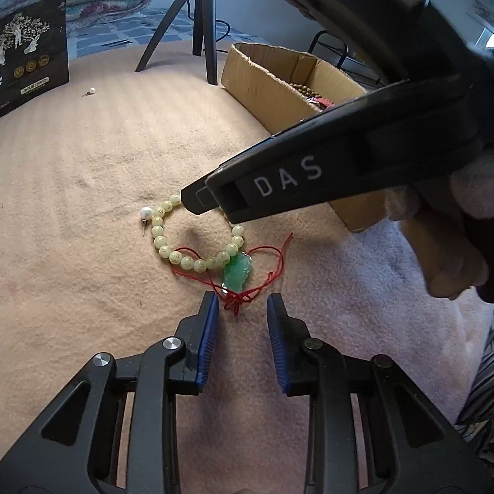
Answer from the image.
From the image, the width of the green pendant is estimated at 1.4 cm.
Along the camera's viewing axis, the tan blanket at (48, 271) is 10.7 cm out.
Comparing how far the cardboard box and the green pendant are from the camera, the farther is the cardboard box.
